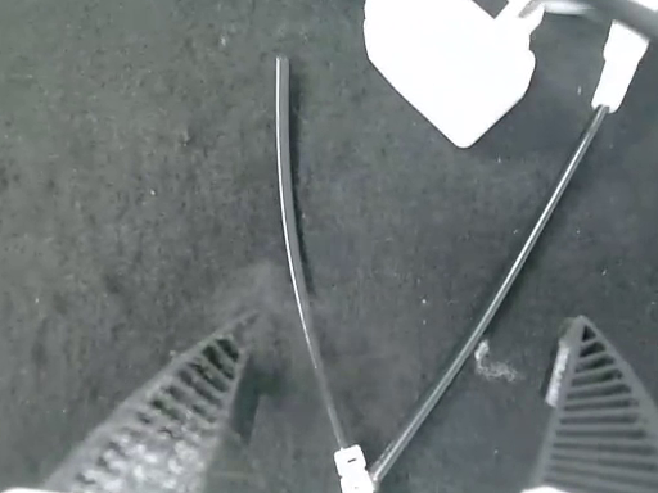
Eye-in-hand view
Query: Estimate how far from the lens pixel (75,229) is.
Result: 20.5cm
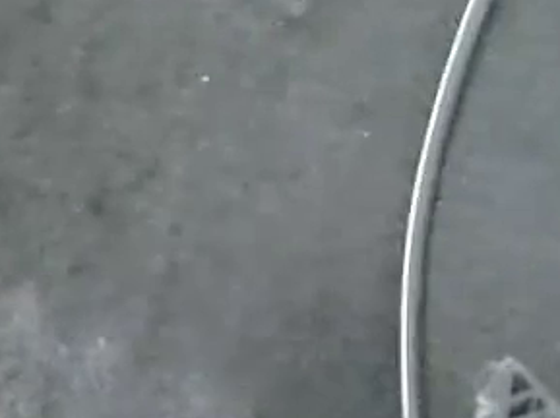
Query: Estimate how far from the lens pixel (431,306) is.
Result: 17.6cm
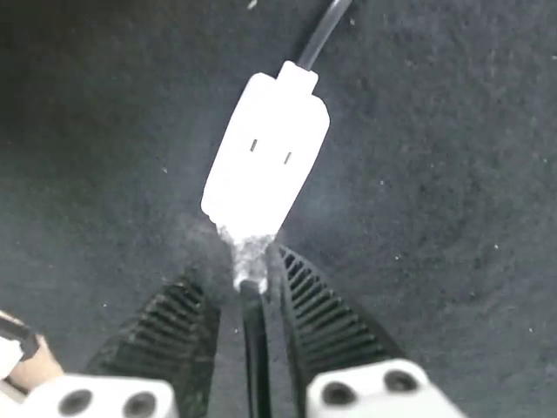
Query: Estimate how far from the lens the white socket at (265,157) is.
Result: 13.7cm
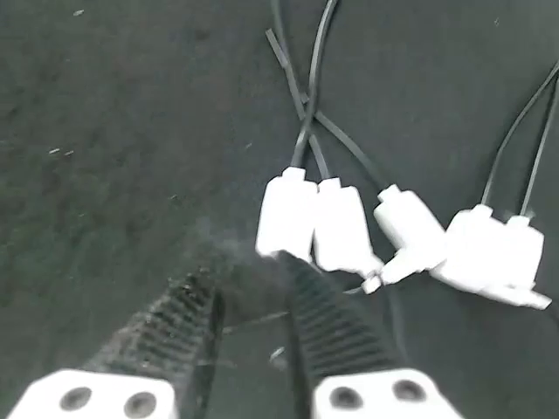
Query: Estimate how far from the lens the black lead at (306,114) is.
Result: 26.0cm
